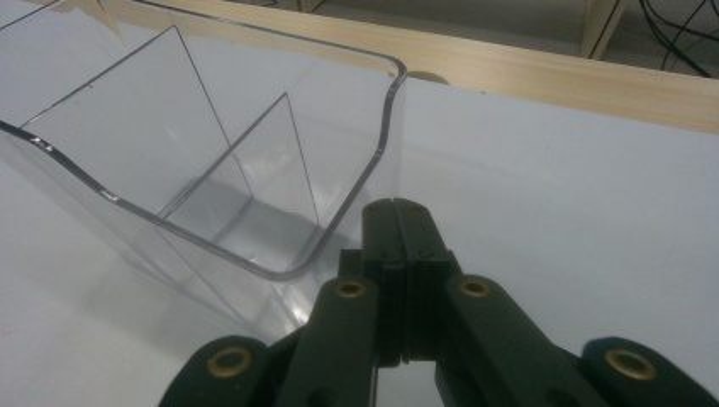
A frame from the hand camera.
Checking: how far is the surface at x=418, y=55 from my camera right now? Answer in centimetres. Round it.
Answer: About 31cm
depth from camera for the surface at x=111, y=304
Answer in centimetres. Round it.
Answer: About 17cm
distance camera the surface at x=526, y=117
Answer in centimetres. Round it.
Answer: About 23cm
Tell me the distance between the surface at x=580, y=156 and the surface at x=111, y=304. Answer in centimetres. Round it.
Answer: About 25cm
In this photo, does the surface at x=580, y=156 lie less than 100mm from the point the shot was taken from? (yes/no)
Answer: No
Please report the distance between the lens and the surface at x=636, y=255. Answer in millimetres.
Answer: About 169mm
